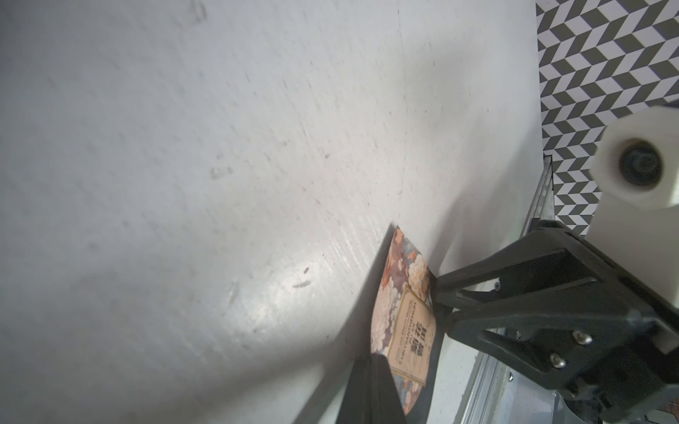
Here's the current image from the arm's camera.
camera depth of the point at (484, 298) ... 14.4cm
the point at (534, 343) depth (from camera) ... 14.2cm
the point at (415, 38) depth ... 12.6cm
